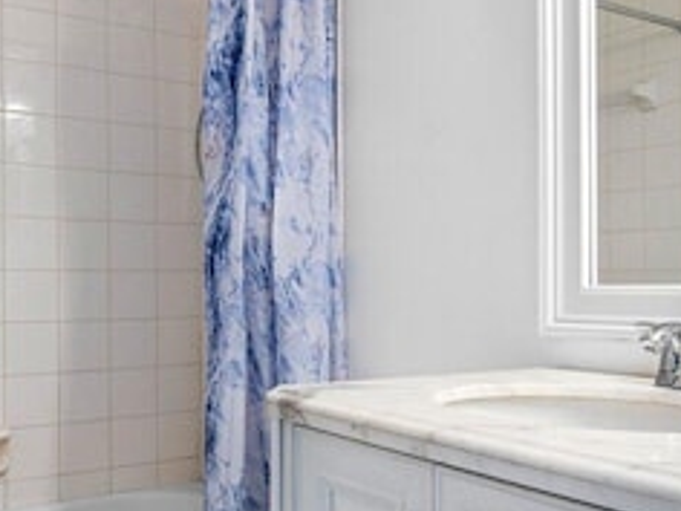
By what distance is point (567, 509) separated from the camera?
0.77 m

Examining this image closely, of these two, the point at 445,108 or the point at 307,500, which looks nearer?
the point at 307,500

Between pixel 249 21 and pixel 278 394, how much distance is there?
1.06m

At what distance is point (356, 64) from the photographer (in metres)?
2.01

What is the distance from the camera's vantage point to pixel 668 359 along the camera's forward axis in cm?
119

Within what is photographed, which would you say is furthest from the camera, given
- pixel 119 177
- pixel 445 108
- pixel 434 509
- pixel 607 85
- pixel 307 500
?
pixel 119 177

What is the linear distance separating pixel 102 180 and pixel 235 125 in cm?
83

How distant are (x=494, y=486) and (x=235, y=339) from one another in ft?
3.64

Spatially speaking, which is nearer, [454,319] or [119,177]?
[454,319]

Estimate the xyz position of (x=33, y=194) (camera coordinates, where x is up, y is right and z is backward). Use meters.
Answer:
(0.17, -0.89, -2.47)

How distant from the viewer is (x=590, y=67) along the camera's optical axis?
1.49 metres

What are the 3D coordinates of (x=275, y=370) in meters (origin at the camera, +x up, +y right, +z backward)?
(-0.26, -0.15, -1.89)

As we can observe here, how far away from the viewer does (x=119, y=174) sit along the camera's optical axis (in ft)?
8.61

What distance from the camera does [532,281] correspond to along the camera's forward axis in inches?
60.9

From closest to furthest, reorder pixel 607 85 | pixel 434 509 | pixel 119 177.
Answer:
pixel 434 509
pixel 607 85
pixel 119 177

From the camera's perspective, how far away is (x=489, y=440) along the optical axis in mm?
848

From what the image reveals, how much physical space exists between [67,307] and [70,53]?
753mm

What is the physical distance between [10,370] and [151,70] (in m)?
1.02

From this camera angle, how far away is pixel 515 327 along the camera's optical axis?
5.17ft

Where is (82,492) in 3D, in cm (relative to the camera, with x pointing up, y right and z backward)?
(-71, -78, -250)

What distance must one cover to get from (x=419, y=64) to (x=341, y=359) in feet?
2.23

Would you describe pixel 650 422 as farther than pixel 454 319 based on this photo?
No

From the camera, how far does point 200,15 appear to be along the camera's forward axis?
281 centimetres
